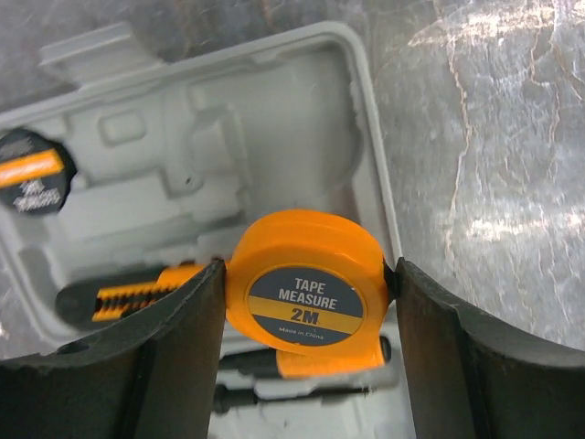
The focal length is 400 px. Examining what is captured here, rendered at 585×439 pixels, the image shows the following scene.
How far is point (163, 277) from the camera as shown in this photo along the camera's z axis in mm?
198

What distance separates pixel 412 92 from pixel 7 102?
205 mm

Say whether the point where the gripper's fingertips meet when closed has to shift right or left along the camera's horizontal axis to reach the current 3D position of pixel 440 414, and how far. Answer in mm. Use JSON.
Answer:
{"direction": "right", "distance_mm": 28}

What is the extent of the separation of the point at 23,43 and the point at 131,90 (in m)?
0.07

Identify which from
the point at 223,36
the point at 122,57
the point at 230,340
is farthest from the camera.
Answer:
the point at 230,340

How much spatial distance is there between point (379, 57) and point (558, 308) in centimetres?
14.5

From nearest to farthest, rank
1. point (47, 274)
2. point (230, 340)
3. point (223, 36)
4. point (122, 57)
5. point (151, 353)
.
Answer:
point (151, 353)
point (122, 57)
point (223, 36)
point (230, 340)
point (47, 274)

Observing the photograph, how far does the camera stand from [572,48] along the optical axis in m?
0.15

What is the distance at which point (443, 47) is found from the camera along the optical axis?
0.16 m

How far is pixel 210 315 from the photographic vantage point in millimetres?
118

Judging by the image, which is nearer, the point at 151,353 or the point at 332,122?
the point at 151,353

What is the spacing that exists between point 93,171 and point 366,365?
0.16m

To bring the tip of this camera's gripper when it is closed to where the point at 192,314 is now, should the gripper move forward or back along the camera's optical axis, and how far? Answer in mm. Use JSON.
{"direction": "back", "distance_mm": 48}

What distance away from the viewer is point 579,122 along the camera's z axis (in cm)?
15.6

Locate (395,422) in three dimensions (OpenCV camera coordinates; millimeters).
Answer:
(56, 110, 210)

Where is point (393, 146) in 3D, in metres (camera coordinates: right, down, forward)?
(0.046, -0.033, 0.177)

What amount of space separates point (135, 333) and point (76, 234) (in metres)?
0.14

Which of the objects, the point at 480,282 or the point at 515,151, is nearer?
the point at 515,151

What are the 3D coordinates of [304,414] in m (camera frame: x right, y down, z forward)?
(0.007, 0.103, 0.208)

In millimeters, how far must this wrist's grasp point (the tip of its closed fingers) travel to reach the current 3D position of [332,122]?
68

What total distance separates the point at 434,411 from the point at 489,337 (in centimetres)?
3.3

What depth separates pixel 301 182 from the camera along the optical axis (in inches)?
7.21

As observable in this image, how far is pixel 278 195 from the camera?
0.610 ft

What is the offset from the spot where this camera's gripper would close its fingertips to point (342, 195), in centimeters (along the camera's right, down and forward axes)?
(1.4, -3.0, 2.9)

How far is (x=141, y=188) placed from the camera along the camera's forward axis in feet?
0.62

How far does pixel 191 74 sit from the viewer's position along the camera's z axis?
0.564ft

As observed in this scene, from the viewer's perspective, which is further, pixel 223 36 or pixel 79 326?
pixel 79 326
